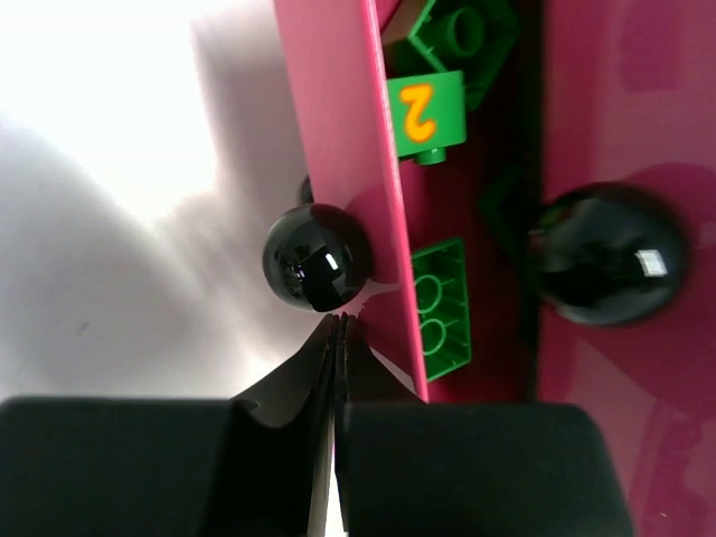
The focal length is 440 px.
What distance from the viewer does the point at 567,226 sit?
83mm

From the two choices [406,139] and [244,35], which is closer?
[406,139]

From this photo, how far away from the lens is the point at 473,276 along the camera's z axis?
168 millimetres

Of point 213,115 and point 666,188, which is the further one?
point 213,115

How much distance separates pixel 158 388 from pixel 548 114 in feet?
0.634

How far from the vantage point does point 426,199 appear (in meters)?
0.149

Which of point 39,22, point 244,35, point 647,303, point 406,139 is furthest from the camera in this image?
point 244,35

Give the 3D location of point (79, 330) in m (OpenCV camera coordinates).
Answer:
(-0.116, 0.023, 0.180)

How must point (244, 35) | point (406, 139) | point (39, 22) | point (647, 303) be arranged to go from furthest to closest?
point (244, 35), point (39, 22), point (406, 139), point (647, 303)

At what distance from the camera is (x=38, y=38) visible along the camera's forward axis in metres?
0.152

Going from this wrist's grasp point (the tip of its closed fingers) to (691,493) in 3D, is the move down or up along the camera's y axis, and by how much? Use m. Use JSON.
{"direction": "down", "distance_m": 0.031}

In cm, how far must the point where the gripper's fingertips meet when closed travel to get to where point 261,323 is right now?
8.4

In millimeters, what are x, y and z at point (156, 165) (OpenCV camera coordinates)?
(-84, -46, 180)

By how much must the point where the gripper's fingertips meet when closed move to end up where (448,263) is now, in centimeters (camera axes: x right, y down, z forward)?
(3.7, -2.1, 0.1)

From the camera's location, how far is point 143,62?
169 mm

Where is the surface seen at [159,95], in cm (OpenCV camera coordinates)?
(-8.0, -7.2, 17.5)

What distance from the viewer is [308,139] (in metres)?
0.133

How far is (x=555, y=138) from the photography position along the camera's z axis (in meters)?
0.102

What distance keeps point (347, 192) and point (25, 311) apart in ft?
0.462

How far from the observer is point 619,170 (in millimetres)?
91

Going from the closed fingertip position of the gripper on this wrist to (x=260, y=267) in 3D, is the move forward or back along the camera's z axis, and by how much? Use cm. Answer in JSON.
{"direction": "forward", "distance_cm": 6.5}

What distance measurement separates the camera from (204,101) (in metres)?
0.183

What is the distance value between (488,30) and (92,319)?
184 mm

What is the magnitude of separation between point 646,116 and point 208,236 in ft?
0.553

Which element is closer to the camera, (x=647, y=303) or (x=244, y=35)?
(x=647, y=303)

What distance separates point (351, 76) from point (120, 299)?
14.3 cm

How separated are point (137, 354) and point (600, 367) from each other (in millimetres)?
181
